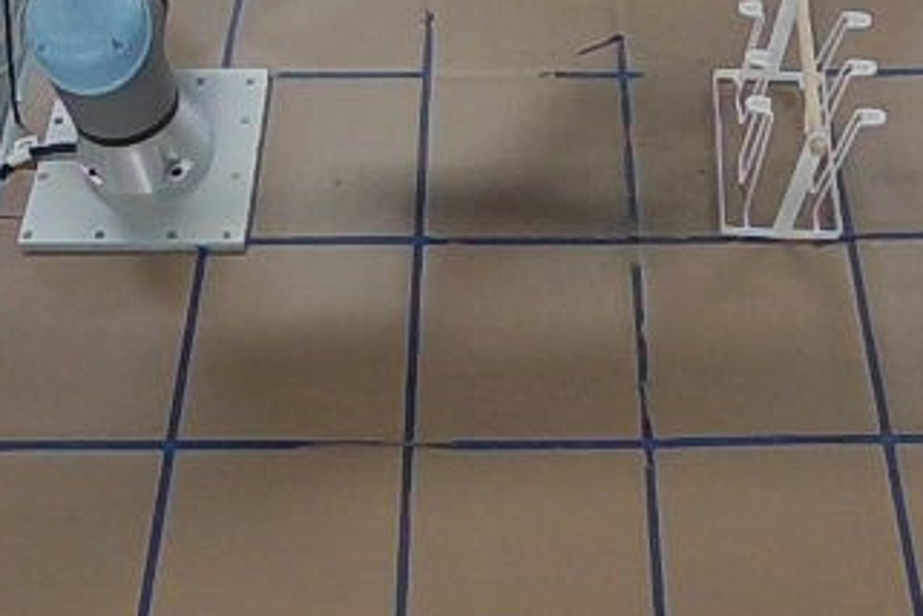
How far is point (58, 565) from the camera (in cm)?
100.4
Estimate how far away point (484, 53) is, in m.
1.313
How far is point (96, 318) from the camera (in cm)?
113.5
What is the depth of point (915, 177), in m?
1.216
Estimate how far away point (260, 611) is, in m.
0.982
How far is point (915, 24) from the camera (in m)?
1.333
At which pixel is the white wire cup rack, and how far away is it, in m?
(780, 148), 1.228 m
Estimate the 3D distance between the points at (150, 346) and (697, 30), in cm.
75.4
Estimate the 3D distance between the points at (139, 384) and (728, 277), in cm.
63.2
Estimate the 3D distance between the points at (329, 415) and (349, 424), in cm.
2.4
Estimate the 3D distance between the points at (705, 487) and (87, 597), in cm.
59.4
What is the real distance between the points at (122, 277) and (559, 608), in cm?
58.9
